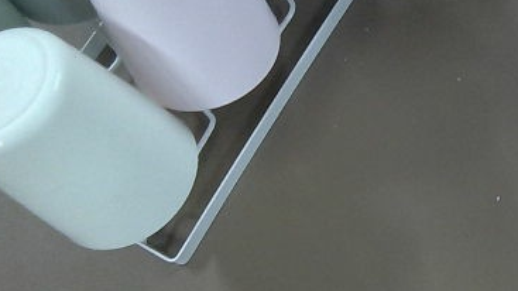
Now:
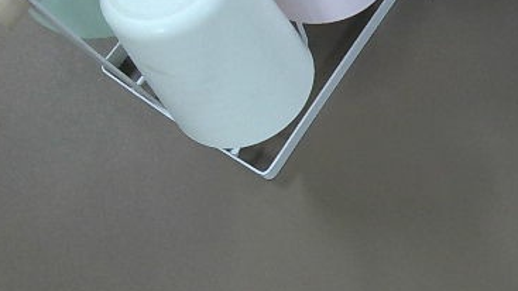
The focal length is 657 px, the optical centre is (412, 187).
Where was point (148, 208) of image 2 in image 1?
out of view
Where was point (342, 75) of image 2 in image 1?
[254, 150]
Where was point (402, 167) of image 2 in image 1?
[319, 246]
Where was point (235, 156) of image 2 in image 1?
[142, 243]
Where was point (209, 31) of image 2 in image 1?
[48, 141]
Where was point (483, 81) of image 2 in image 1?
[400, 149]
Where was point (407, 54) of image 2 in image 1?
[321, 125]
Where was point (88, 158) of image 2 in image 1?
out of view
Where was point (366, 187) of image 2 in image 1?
[281, 269]
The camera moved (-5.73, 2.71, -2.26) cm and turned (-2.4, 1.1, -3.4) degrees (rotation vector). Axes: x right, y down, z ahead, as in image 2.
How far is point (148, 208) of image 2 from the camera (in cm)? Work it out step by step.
In image 1: out of view, so can't triangulate
Depth by eye: about 41.2 cm
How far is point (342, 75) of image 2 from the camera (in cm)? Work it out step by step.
In image 1: (254, 150)
Lens distortion: small
Without the rotation = (254, 150) rotated by (2.4, -1.1, 3.4) degrees = (243, 112)
Parallax in x = 243 - 342 = -99 px
Pixels from centre = 243 - 412 = -169 px
Depth = (focal length * move right - pixels from centre * move ahead) / parallax = (657 * (-5.73) - (-169) * (-2.26)) / (-99) = (-3764.61 - 381.94) / (-99) = -4146.55 / (-99) = 41.9 cm
